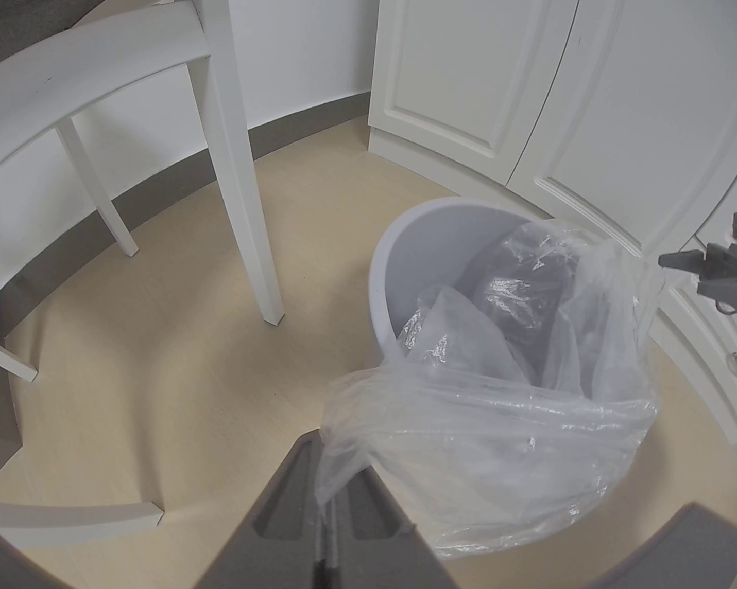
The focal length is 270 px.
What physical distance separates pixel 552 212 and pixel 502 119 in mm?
226

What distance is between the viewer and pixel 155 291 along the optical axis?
1.253ft

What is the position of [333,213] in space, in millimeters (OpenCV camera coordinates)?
(-71, -173, 554)

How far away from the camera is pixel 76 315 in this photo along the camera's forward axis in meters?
0.319

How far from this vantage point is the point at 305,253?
47.9 centimetres

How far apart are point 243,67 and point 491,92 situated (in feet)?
1.910

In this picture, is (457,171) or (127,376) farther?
(457,171)

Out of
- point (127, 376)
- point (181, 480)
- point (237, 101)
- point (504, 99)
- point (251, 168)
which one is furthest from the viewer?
point (504, 99)

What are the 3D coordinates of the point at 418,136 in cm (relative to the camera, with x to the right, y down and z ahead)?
(13.4, -39.0, 61.1)

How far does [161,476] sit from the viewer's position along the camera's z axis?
0.236m

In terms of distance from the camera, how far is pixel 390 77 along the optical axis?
537 millimetres

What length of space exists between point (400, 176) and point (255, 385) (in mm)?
608

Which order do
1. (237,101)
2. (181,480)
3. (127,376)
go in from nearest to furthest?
(237,101) → (181,480) → (127,376)

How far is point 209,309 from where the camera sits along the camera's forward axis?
1.264 feet

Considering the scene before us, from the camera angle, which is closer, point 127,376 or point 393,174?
point 127,376

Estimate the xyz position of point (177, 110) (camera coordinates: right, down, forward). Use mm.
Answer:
(-414, -428, 435)

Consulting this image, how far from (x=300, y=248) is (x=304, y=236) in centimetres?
3.5

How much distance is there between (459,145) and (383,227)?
10.89 inches

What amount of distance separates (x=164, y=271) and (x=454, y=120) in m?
0.689

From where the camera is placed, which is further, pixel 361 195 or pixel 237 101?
pixel 361 195

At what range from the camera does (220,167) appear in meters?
0.184

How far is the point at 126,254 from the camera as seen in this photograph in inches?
16.28

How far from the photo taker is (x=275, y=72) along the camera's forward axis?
1.910 feet
